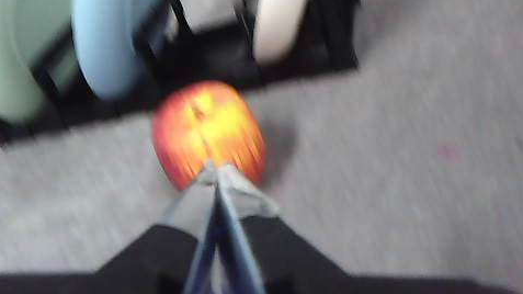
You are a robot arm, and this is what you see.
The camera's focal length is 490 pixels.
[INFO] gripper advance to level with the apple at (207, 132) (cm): 15.1
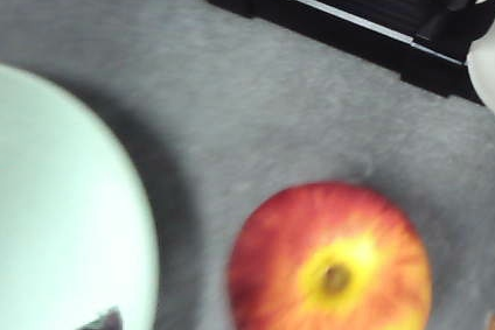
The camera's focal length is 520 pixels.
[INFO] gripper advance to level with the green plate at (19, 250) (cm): 10.0
